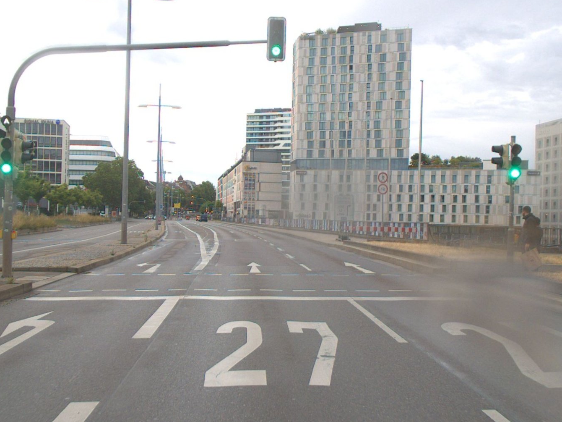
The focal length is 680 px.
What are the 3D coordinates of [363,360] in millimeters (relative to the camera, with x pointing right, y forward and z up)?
(909, 7455, -1559)

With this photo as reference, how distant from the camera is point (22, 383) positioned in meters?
6.29

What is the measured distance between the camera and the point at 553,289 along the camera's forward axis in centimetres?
1276

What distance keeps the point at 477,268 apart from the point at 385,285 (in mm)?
4698

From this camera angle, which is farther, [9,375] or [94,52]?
[94,52]

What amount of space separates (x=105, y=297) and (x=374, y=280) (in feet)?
21.5

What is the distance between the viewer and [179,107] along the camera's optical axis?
71.0 meters

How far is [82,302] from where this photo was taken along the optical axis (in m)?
12.4

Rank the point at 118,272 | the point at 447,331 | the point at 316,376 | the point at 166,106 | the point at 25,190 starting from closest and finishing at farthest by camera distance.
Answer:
the point at 316,376 < the point at 447,331 < the point at 118,272 < the point at 25,190 < the point at 166,106

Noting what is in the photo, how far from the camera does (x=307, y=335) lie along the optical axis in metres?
8.99

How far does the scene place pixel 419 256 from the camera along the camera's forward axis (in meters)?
22.5

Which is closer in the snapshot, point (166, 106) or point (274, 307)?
point (274, 307)

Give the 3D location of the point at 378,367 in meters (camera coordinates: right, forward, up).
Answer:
(1.00, 7.00, -1.54)

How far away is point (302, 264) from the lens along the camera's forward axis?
884 inches

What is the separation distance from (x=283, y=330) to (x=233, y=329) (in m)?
0.75

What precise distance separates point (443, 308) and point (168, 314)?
15.4ft

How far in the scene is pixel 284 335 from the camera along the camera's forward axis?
29.2ft

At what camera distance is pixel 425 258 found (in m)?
21.8

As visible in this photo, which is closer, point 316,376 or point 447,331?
point 316,376

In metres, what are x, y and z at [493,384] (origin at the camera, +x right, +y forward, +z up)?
(1.97, 6.31, -1.53)

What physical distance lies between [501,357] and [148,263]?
1711 centimetres

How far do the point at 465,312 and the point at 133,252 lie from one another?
20.1 meters

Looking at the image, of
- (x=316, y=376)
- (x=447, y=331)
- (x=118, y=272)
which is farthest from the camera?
(x=118, y=272)
